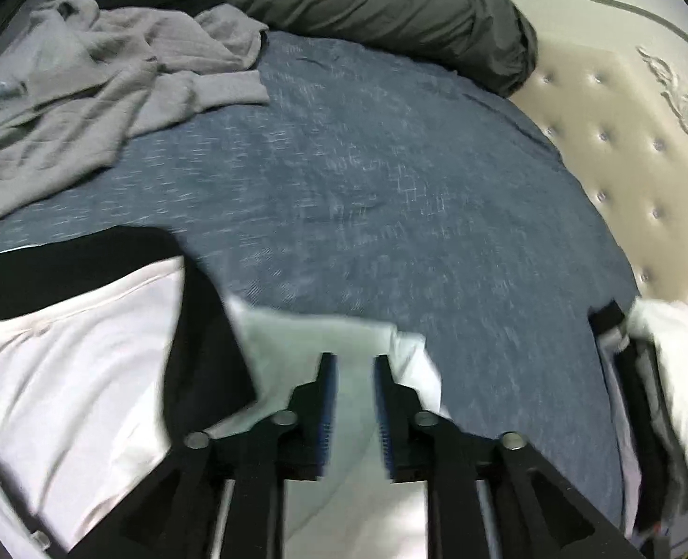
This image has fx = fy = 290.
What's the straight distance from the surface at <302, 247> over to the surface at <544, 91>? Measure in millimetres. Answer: 700 mm
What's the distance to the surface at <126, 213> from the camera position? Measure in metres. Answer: 0.150 m
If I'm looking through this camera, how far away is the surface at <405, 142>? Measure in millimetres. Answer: 296 mm
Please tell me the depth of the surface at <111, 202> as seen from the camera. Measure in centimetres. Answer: 14.8 cm
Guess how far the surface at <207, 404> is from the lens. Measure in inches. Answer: 4.6 in
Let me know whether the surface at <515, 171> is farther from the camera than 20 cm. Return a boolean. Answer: true
